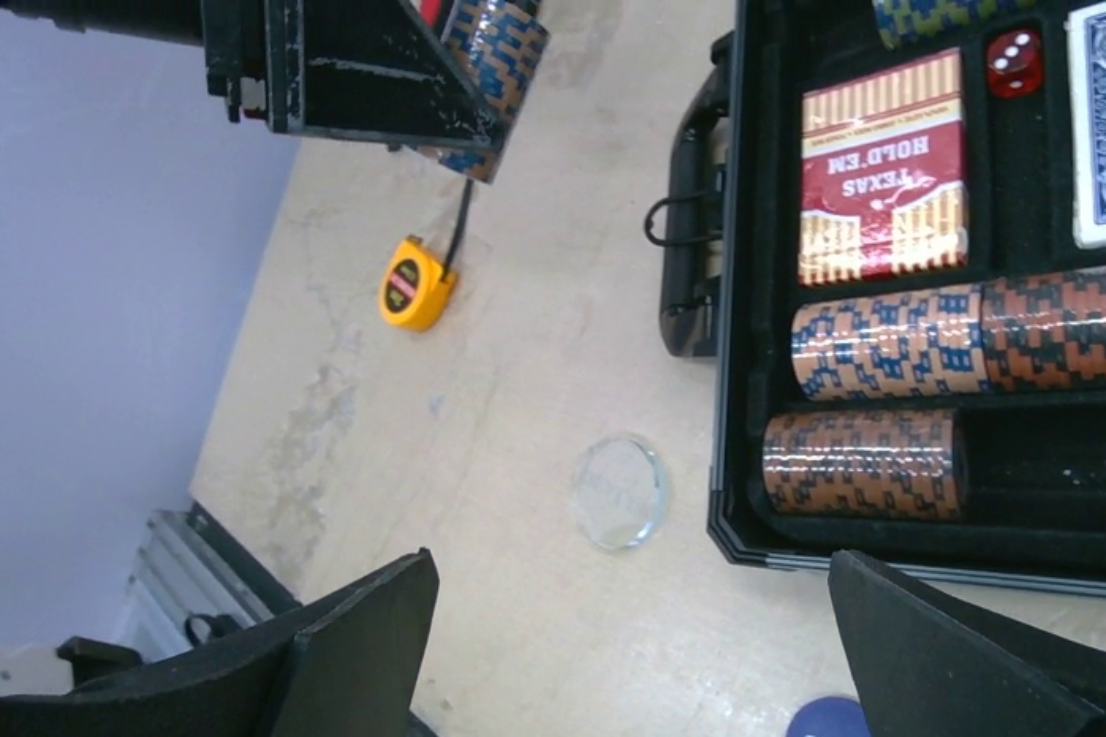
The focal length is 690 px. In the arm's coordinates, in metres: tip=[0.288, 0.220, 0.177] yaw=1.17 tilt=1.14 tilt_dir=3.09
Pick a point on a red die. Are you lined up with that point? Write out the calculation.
Red die: at (1015, 48)
Spot straight below the gripper: (882, 570)
Offset right in the picture: about 0.081 m
Offset up in the picture: about 0.191 m
Picture right, in the arm's axes = (cos(yaw), sin(yaw)) = (cos(1.17), sin(1.17)) = (0.390, 0.921)
Picture up, in the arm's axes = (-sin(yaw), cos(yaw)) = (-0.921, 0.390)
Move = offset right * picture right + offset up * picture up = 0.081 * (0.390, 0.921) + 0.191 * (-0.921, 0.390) = (-0.144, 0.149) m
New position = tip + move = (0.288, 0.220) + (-0.144, 0.149) = (0.144, 0.369) m
Length of the move = sqrt((-0.144)^2 + 0.149^2) = 0.207 m
Lined up (within 0.02 m)? 0.207 >= 0.02, so no
